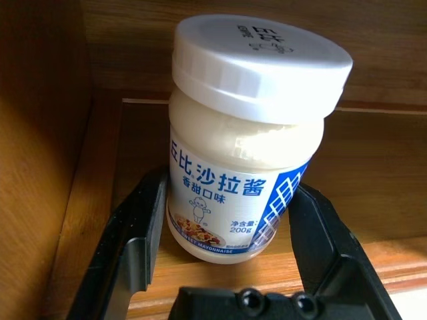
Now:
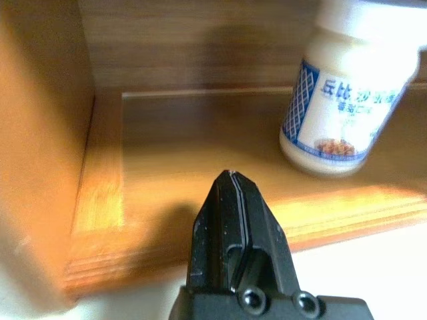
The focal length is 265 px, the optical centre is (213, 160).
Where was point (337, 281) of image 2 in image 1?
out of view
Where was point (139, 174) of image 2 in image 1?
hidden
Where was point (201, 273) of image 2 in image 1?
on the gripper
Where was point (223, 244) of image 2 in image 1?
on the gripper
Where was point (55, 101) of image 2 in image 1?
[32, 131]
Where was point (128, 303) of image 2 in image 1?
out of view
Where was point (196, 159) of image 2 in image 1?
hidden
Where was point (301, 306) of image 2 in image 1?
on the gripper
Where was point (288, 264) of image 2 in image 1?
on the gripper
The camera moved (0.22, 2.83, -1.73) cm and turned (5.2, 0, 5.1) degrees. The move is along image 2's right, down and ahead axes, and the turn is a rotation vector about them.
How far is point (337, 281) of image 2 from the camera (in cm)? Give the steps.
Same point in image 1: out of view, so can't triangulate
Depth by eye ≈ 12.7 cm
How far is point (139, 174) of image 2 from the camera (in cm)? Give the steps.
Same point in image 1: hidden, so can't triangulate
Depth by eye ≈ 14.6 cm
